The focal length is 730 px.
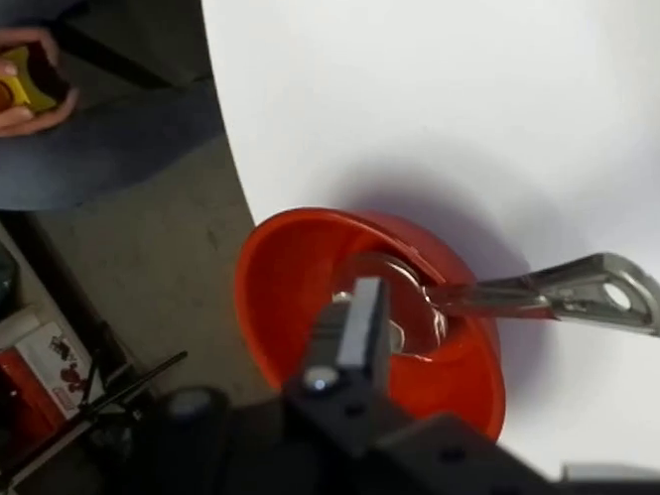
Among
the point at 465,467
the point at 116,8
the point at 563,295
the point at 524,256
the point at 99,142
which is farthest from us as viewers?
the point at 116,8

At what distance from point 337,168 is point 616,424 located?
0.672ft

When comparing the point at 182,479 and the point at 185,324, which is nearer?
the point at 182,479

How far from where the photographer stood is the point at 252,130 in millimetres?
427

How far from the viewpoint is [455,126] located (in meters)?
0.345

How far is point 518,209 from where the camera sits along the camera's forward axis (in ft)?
1.138

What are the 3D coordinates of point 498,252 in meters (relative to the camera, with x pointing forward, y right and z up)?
(0.367, 0.087, -0.003)

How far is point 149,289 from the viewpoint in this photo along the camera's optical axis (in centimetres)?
184.2

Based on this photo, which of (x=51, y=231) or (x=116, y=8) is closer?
(x=116, y=8)

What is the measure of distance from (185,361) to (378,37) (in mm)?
1650

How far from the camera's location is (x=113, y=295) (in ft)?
6.362

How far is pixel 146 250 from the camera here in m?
1.768

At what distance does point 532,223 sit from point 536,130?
0.050 m

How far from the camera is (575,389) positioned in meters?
0.382

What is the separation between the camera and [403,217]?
393mm

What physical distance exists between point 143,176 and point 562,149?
0.872 m

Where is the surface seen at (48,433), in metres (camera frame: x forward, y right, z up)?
(1.953, -0.681, -0.456)

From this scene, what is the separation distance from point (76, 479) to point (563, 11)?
199.8cm

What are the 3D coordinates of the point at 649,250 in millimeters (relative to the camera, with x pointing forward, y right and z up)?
(313, 144, -2)

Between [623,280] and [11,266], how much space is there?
6.355 feet

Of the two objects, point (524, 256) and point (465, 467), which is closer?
point (465, 467)

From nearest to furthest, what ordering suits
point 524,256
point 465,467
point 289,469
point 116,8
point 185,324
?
point 465,467
point 289,469
point 524,256
point 116,8
point 185,324

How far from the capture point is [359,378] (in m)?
0.117
